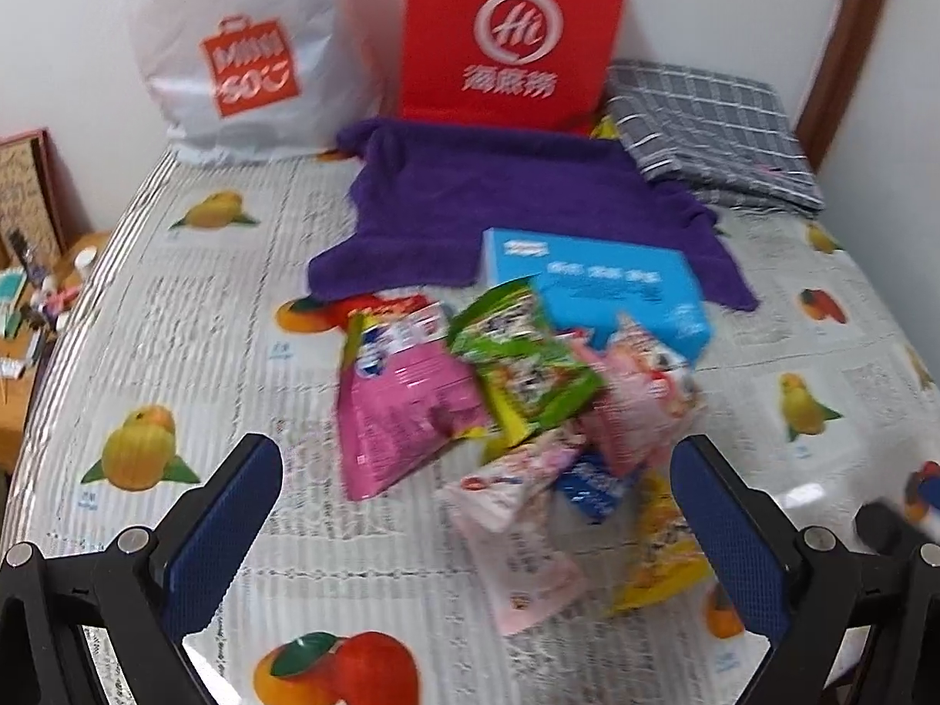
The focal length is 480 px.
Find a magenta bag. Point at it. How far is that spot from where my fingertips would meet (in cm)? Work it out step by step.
Where the fingertips would meet: pixel (476, 428), depth ≈ 13.1 cm
Magenta bag: pixel (401, 409), depth ≈ 23.3 cm
Forward = object depth − fingertip depth = 23.3 − 13.1 = 10.2 cm
Right of the fingertips ≈ -3.8 cm
Down from the fingertips ≈ 1.8 cm
Straight-line distance = √(forward² + right² + down²) = √(10.2² + (-3.8)² + 1.8²) = 11.0 cm
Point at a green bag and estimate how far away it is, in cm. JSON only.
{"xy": [523, 363], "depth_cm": 23.1}
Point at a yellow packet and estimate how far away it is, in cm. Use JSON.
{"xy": [654, 555], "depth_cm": 20.7}
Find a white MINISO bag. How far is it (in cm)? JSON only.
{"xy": [240, 16], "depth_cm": 33.2}
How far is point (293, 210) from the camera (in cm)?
40.7
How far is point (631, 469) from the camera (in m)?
0.254
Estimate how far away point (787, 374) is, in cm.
34.7
